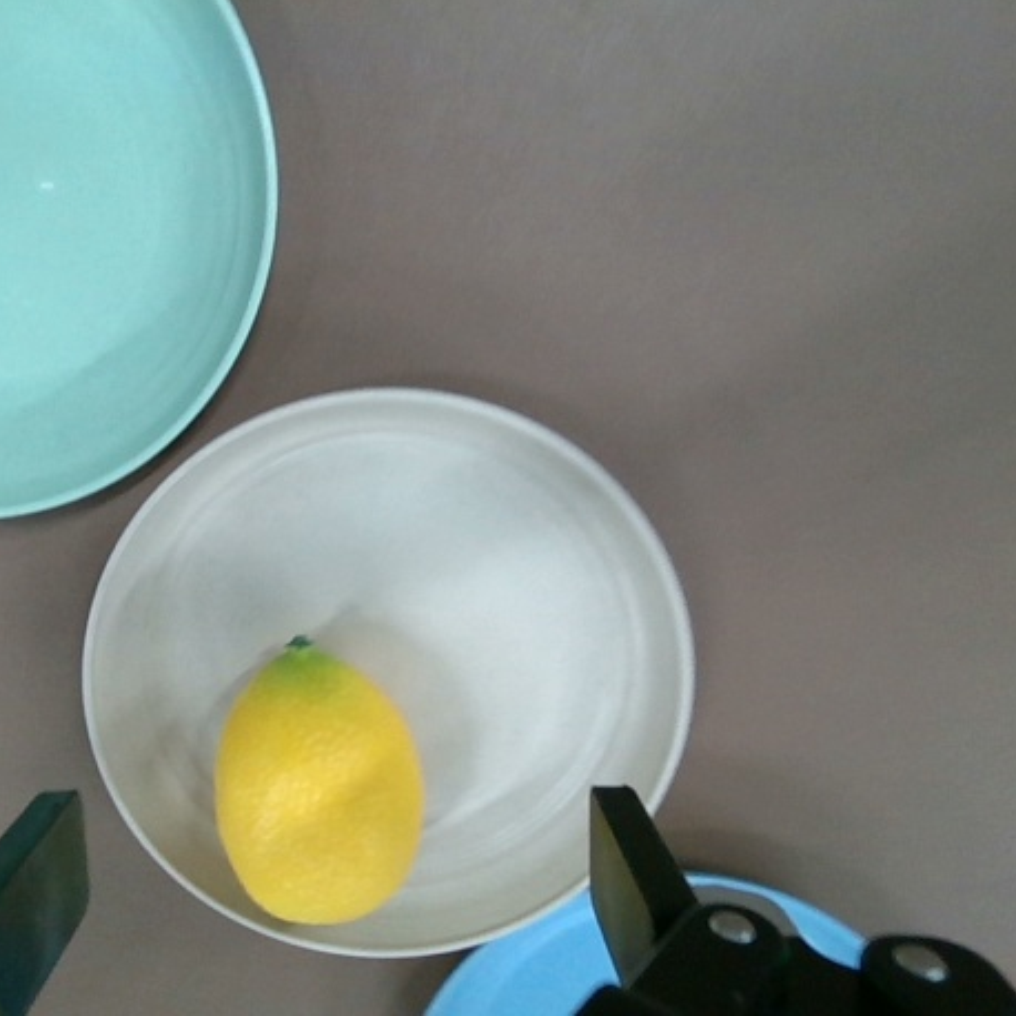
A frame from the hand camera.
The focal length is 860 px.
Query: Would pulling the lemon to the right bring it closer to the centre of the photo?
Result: yes
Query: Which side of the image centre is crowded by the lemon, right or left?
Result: left
